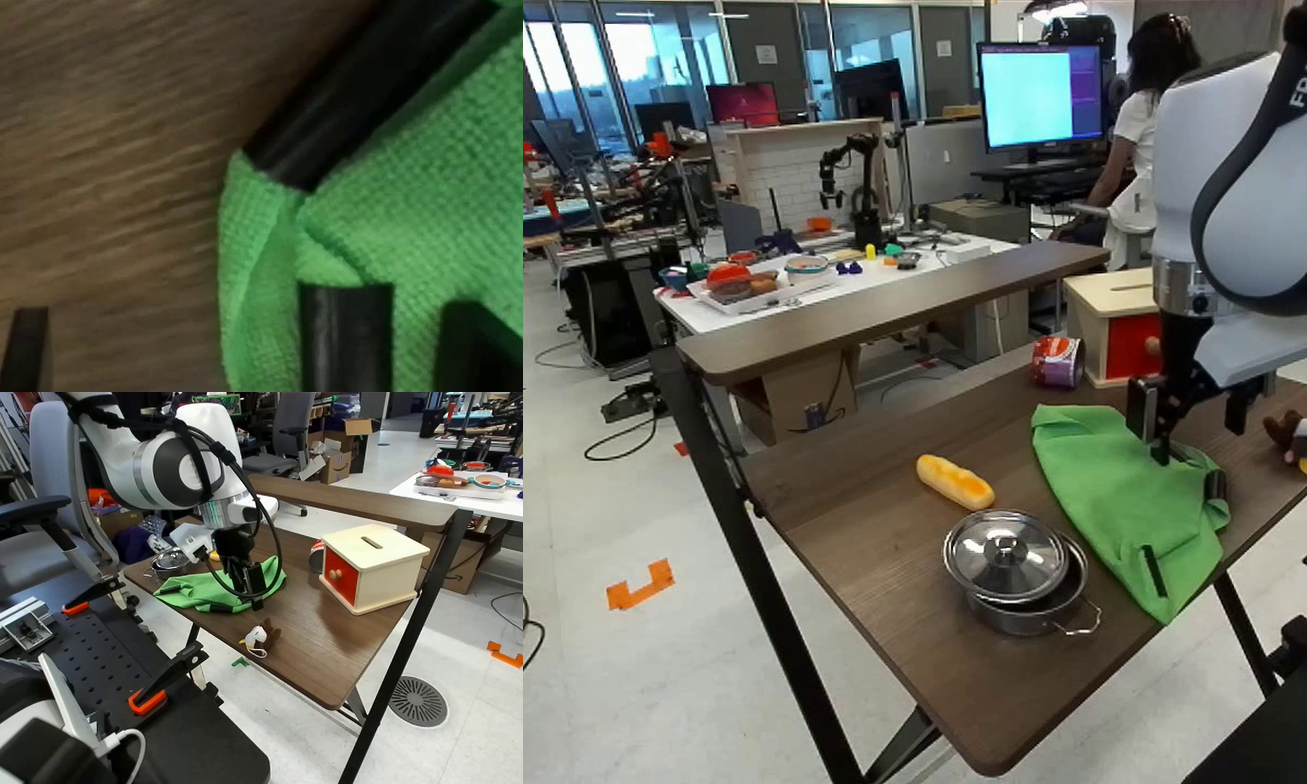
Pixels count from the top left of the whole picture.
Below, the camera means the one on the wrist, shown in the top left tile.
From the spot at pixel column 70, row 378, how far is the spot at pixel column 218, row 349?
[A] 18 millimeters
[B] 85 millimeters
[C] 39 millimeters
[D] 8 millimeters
C
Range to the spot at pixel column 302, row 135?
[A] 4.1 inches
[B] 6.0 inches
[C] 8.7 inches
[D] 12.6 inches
B
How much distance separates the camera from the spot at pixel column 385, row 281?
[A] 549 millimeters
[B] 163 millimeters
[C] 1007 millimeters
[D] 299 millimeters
B
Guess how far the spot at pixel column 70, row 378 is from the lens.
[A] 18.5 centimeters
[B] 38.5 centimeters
A
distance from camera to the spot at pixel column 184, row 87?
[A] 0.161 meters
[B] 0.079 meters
A
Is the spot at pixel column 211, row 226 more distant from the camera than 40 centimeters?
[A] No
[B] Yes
A
